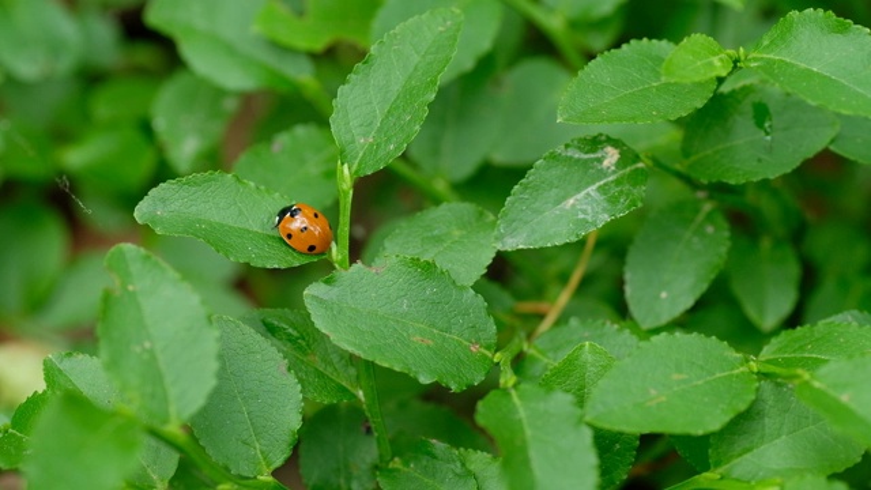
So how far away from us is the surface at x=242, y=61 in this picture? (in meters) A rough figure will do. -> ~0.21m
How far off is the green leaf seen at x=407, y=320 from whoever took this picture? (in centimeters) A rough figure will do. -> ~15cm
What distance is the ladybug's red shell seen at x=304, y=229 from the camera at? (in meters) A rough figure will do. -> ~0.16m
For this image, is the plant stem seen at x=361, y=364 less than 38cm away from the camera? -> yes
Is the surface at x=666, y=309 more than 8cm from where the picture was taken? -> yes
